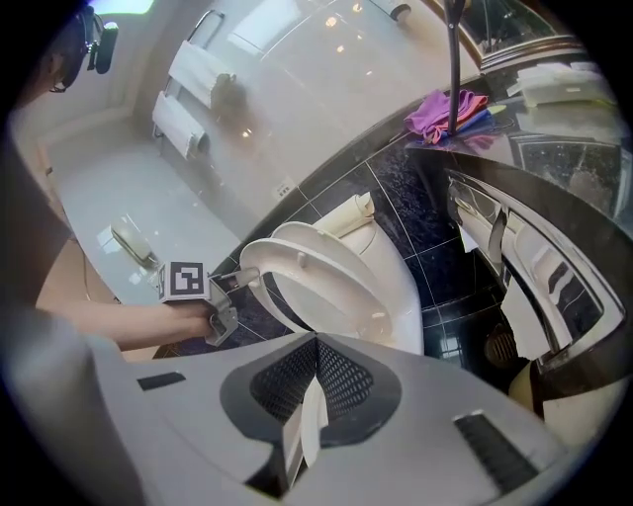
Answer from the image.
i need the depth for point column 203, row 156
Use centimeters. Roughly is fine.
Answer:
Depth: 48 centimeters.
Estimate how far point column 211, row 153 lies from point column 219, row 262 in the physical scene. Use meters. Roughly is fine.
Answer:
Close to 0.48 meters.
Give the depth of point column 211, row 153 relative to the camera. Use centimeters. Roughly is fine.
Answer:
I'd estimate 46 centimeters.
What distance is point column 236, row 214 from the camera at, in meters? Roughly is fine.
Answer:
Point column 236, row 214 sits about 0.64 meters away.
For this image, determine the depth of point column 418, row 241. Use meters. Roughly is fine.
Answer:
Depth: 0.50 meters.
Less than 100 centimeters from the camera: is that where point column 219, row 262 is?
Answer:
Yes.
